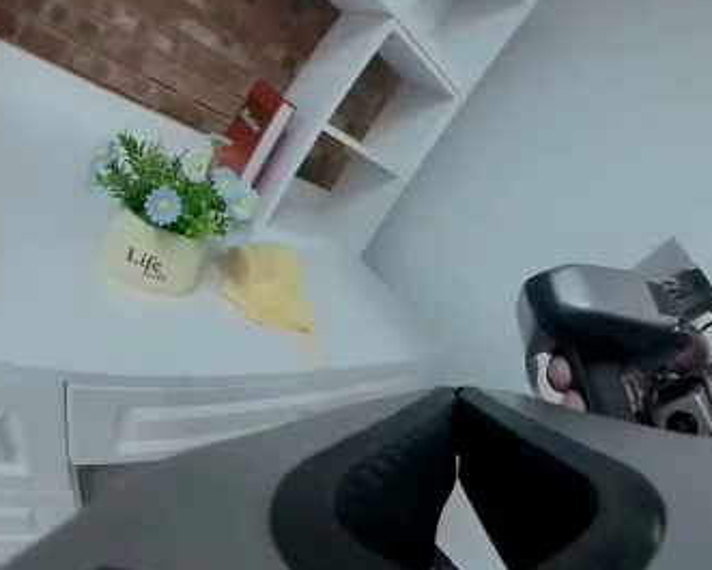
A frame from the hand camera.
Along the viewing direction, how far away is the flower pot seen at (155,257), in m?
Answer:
Depth: 0.366 m.
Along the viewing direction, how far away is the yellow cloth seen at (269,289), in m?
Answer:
Depth: 0.512 m.
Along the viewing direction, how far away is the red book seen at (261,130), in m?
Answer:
Depth: 0.607 m.
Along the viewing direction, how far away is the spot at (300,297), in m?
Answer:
Depth: 0.553 m.
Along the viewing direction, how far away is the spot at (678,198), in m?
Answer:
Depth: 0.530 m.
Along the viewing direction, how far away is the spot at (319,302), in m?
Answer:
Depth: 0.606 m.
